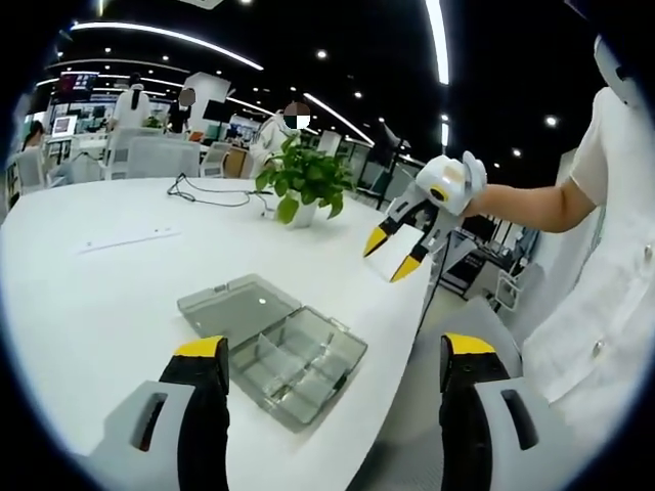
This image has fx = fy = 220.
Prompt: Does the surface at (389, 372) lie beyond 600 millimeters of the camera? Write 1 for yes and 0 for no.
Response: 0

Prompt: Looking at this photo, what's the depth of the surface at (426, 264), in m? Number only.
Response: 0.910

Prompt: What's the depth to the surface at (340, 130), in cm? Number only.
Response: 546.2

